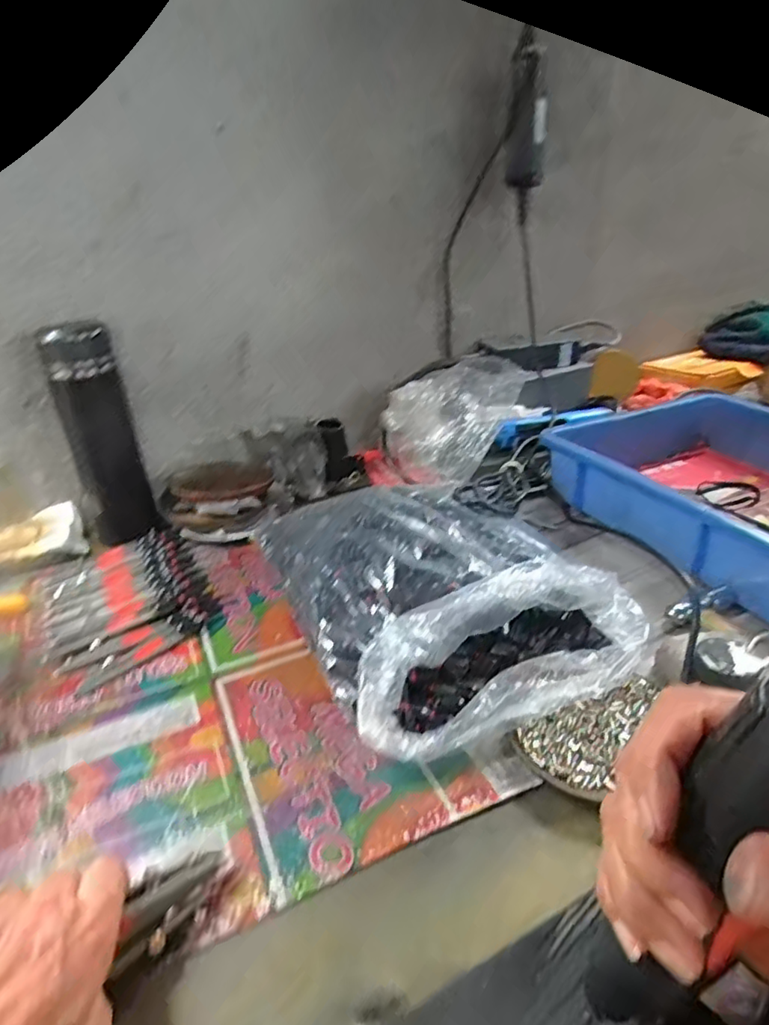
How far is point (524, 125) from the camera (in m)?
0.618
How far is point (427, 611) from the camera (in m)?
0.451
